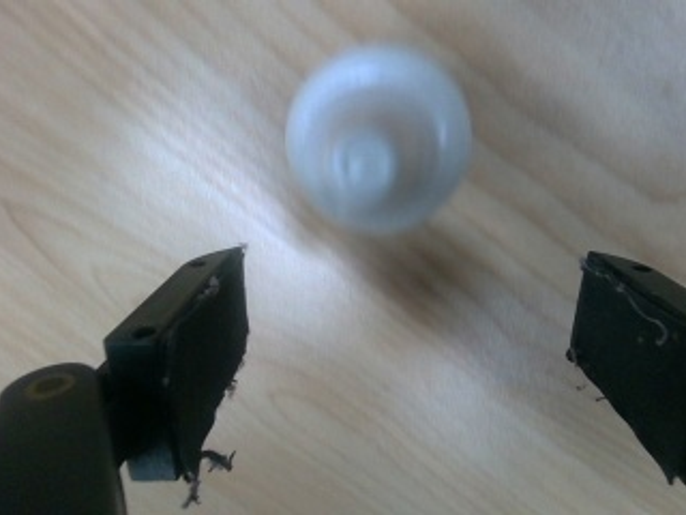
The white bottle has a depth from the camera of 12cm.
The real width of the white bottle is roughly 5cm.
